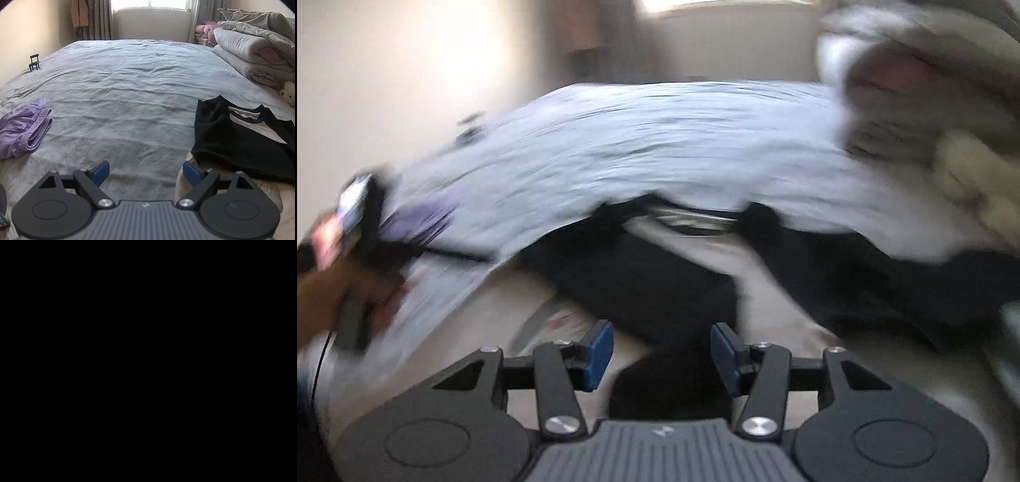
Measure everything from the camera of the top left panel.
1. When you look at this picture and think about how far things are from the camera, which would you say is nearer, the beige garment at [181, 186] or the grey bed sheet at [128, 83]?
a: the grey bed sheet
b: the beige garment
b
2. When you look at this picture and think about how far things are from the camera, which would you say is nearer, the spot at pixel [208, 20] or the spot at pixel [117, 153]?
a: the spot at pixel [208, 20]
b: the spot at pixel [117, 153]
b
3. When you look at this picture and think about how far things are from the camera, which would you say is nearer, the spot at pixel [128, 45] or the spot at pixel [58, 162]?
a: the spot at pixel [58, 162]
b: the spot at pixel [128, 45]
a
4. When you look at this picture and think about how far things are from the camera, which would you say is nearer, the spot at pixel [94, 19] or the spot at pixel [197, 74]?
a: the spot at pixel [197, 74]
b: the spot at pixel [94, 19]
a
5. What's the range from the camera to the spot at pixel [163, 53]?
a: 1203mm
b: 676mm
b
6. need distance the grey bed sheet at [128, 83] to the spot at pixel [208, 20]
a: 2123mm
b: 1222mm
a
